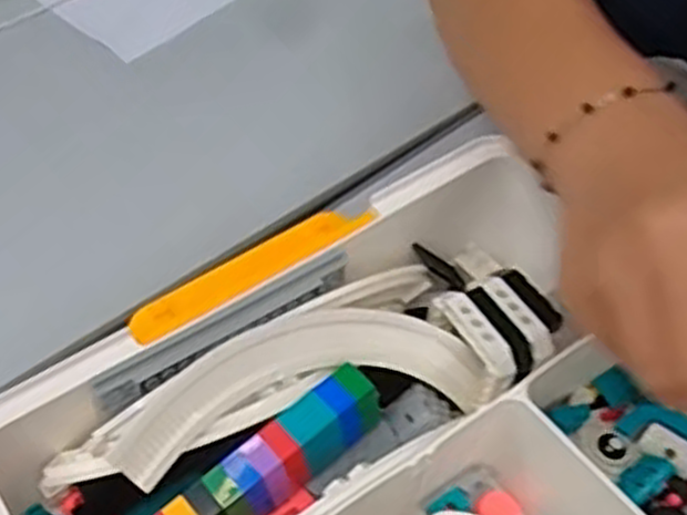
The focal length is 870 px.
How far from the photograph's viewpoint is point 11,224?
18.86 inches

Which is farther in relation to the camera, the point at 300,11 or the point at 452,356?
the point at 300,11

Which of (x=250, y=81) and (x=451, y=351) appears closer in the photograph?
(x=451, y=351)

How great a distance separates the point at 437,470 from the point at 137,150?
0.849 ft

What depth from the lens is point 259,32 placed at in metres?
0.547

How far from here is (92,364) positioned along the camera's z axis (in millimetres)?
337

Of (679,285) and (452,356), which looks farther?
(452,356)

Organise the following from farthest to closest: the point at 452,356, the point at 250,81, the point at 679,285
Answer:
the point at 250,81 > the point at 452,356 > the point at 679,285

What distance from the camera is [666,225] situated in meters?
0.289

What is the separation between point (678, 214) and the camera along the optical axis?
0.943 feet

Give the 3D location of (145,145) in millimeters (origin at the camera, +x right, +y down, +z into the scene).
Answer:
(-121, -68, 519)

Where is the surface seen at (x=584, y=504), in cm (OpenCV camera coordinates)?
(9.9, 10.4, 39.0)

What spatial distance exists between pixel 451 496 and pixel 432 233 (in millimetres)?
128

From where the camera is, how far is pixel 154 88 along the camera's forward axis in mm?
540

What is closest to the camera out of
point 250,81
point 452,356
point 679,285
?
point 679,285

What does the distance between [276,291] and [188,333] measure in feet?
0.143

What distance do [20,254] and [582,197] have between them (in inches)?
12.02

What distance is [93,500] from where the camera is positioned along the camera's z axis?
0.338 meters

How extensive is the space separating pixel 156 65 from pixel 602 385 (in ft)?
1.083

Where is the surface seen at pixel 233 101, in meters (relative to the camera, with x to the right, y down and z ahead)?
(-0.069, -0.097, 0.539)

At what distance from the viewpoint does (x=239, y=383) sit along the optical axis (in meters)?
0.342

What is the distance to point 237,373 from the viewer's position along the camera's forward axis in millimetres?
341

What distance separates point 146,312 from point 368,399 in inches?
4.12
